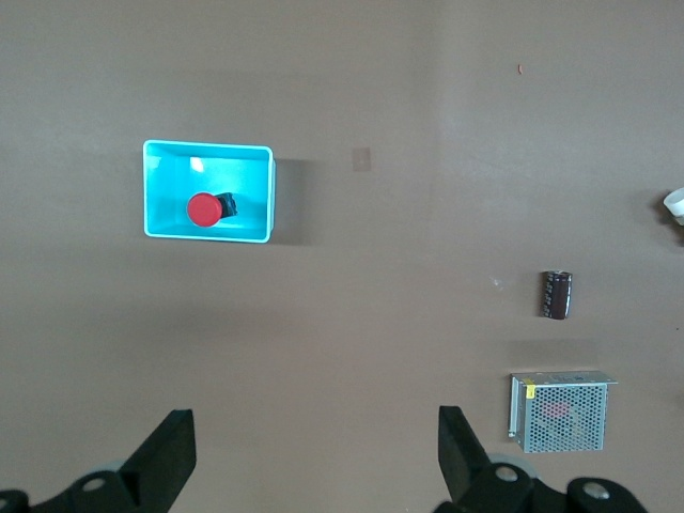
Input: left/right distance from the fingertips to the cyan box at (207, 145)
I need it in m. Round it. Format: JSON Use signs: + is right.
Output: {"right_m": -0.14}
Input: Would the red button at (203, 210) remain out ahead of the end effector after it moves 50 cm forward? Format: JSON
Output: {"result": false}
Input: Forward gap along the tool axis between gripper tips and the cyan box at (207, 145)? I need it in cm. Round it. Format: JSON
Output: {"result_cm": 31}
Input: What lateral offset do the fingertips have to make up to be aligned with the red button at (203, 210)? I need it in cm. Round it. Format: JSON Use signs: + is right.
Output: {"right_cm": -15}
